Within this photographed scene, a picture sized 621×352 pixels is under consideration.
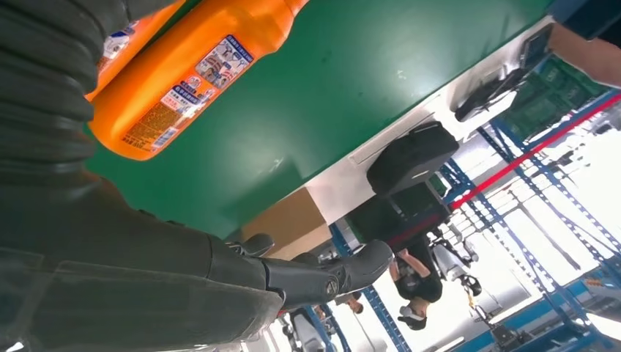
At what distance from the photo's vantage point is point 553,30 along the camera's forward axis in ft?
3.050

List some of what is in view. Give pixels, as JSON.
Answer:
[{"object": "bottle", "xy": [183, 72]}]

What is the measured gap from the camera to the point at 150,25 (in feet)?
0.860

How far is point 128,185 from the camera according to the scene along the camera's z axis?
535mm

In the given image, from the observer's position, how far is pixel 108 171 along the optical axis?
482 mm

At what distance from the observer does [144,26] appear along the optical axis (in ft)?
0.854

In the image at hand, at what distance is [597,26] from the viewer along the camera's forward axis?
2.316 ft

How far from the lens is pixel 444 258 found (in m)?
4.248
